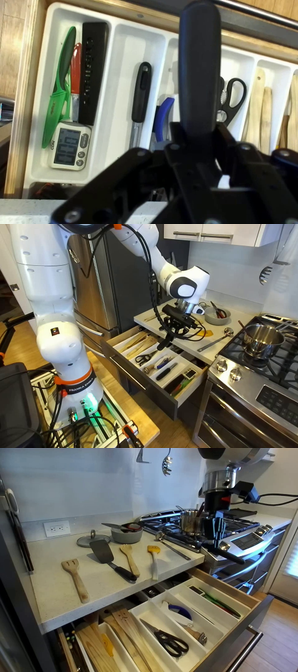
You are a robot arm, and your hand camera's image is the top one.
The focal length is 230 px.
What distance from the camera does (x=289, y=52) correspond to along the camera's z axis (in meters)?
0.410

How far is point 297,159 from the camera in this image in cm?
11.2

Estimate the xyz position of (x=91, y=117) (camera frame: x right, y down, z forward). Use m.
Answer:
(-0.101, 0.010, 0.402)

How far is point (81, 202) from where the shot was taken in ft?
0.284

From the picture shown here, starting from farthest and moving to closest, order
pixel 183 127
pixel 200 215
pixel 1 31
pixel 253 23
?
pixel 1 31, pixel 253 23, pixel 183 127, pixel 200 215

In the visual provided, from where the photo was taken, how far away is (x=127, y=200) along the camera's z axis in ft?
0.364

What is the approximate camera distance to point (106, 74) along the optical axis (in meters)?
0.377

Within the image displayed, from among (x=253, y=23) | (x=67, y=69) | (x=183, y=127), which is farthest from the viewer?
(x=67, y=69)

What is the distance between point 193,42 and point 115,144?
320mm

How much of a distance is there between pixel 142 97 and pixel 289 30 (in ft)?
0.881

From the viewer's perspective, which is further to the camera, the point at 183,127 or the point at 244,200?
the point at 183,127

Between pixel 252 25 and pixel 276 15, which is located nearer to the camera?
pixel 252 25

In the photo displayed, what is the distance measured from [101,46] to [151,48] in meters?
0.095

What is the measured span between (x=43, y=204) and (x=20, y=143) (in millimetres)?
93

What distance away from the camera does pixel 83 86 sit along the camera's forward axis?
0.398 metres

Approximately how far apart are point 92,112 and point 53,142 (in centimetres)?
8.3

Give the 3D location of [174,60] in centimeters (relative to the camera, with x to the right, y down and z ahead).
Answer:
(5.1, -9.9, 44.4)

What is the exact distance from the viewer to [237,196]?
91 mm

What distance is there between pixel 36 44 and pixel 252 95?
16.26 inches

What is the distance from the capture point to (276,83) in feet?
1.605

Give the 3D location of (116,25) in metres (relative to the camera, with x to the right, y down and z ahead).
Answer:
(-0.052, -0.140, 0.372)

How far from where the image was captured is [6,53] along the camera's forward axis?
1.035m

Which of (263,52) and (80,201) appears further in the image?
(263,52)
